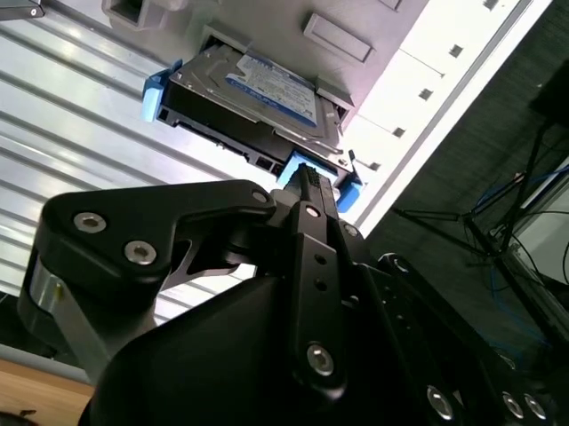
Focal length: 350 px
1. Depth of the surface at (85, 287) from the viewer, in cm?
around 7.1 centimeters
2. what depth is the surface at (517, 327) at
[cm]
around 160.6 centimeters
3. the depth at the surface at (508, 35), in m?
around 0.281 meters
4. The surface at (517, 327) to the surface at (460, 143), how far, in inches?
around 40.1 inches
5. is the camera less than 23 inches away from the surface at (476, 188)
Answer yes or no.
no
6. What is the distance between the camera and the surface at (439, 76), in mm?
around 300 millimeters
